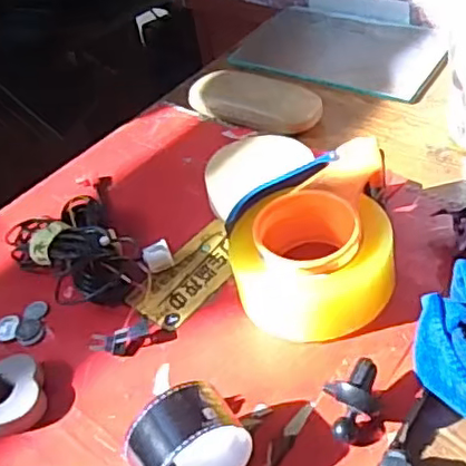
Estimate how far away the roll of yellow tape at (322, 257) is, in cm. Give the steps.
Opposite edges: (229, 263), (395, 263)
Real size ≈ 12.5 cm
Size in pixels = 395 - 229 = 166 px
Focal length ≈ 660 px
Depth = focal length × real size / size in pixels = 660 × 12.5 / 166 = 49.7 cm
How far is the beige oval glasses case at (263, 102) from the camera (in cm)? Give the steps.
Opposite edges: (190, 86), (321, 118)
Real size ≈ 14.8 cm
Size in pixels = √((321 - 190)² + (118 - 86)²) = 135 px
Depth = focal length × real size / size in pixels = 660 × 14.8 / 135 = 72.4 cm
